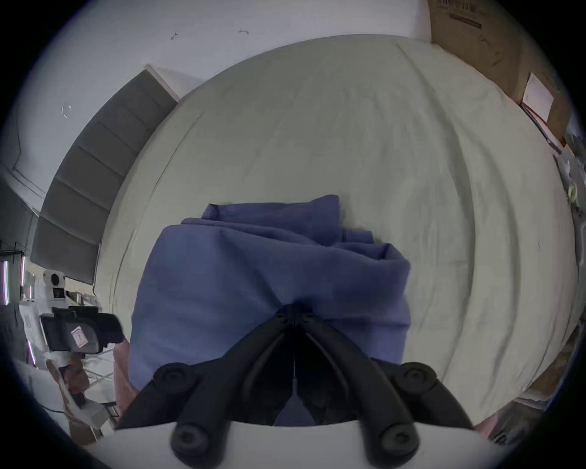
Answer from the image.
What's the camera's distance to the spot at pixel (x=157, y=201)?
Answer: 24.2 cm.
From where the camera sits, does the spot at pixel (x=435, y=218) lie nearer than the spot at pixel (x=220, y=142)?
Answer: Yep.
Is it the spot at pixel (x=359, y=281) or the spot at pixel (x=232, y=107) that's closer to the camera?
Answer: The spot at pixel (x=359, y=281).
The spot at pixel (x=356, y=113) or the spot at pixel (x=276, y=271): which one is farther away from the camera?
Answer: The spot at pixel (x=356, y=113).
